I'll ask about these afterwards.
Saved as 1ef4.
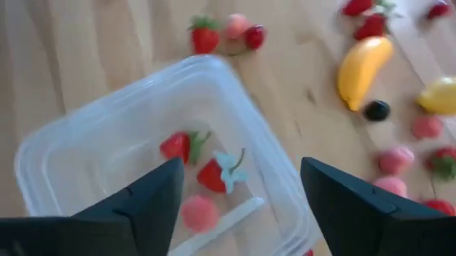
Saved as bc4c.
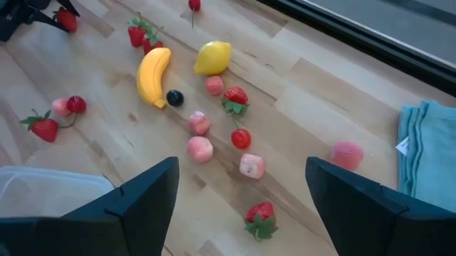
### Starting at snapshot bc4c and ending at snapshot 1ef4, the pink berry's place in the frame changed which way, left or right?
right

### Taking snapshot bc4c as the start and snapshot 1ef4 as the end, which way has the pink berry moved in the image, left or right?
right

